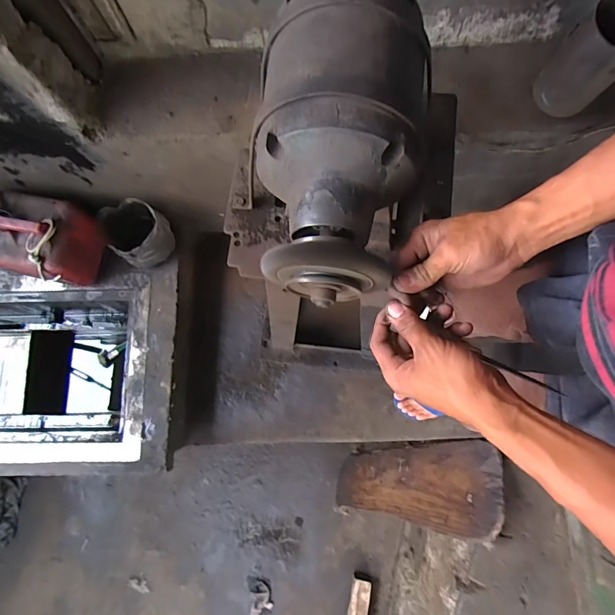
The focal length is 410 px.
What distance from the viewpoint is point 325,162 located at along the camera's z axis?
1.164 feet

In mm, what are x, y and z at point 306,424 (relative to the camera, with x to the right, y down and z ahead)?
(-3, 360, 1264)

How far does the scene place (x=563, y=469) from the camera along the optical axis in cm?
30.7

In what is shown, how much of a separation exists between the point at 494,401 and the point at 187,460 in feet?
6.44

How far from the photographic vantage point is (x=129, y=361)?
1210 millimetres

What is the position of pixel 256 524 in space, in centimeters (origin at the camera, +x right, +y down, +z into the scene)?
(-24.6, 105.1, 197.7)

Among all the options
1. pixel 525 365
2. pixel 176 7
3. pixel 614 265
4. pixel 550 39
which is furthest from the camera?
pixel 550 39

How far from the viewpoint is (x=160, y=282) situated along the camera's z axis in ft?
4.04

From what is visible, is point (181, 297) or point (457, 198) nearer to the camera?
point (457, 198)

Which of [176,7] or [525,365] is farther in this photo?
[176,7]

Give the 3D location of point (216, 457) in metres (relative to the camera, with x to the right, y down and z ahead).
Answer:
(-0.453, 0.748, 2.039)

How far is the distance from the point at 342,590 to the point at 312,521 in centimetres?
32.4

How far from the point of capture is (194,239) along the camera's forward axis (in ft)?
4.40

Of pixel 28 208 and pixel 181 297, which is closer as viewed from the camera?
pixel 28 208

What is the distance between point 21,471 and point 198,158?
0.99m

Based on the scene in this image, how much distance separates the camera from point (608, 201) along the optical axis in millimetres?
331

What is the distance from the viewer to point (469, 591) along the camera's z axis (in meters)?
1.15

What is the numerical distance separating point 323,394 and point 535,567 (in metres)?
0.77

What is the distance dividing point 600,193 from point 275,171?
27.6cm

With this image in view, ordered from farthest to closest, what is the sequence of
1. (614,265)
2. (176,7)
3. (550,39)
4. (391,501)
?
(391,501)
(550,39)
(176,7)
(614,265)

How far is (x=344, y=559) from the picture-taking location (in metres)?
1.94

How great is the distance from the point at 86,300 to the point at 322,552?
156.6cm

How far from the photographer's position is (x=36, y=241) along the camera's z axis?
1038 mm
